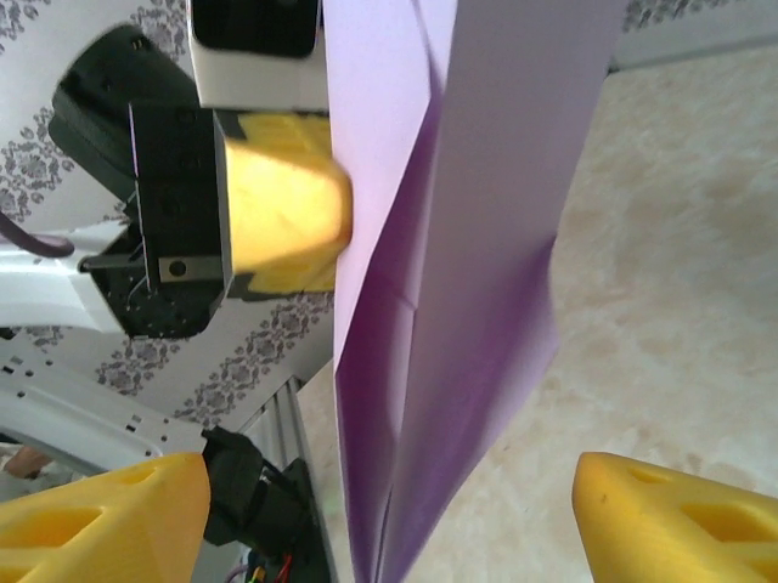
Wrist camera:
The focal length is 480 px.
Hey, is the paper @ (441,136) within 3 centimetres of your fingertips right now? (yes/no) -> No
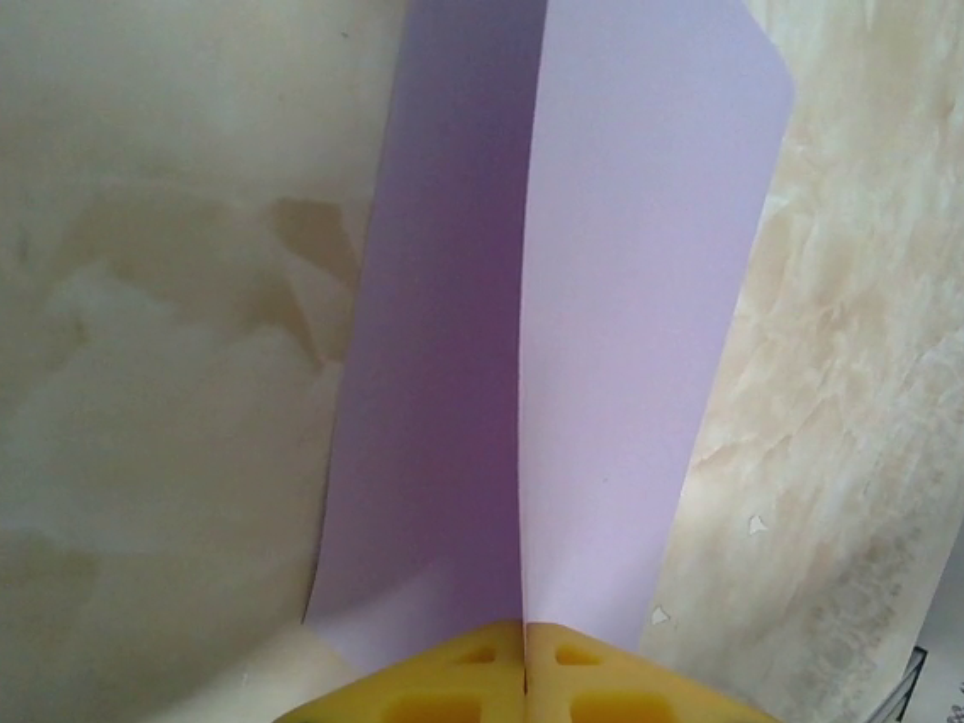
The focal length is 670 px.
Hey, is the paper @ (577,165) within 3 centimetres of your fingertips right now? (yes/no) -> No
